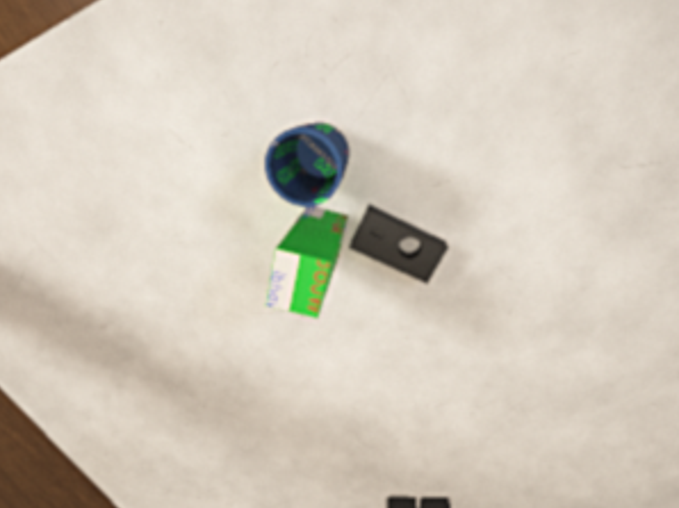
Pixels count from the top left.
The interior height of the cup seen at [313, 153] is 75 mm.
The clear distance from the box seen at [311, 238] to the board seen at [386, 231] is 7 mm.
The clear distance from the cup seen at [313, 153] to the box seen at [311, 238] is 20 mm.
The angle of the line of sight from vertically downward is 22 deg.
